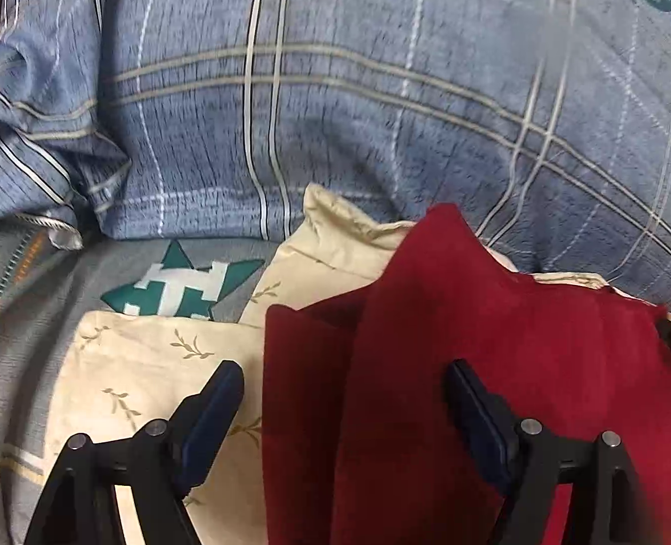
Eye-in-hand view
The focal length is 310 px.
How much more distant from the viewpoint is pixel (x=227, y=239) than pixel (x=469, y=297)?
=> 65 mm
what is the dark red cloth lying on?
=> it's lying on the cream fabric with the little leaf sprigs.
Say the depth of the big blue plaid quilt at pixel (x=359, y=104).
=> 129 mm
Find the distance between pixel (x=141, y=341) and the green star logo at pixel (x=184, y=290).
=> 41 mm
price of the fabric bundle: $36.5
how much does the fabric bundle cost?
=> $36.5
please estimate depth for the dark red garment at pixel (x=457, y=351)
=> 113 mm
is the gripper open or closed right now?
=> open
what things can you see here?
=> blue plaid fabric, dark red cloth, cream leaf-print fabric, grey fabric with a green star, black gripper fingers
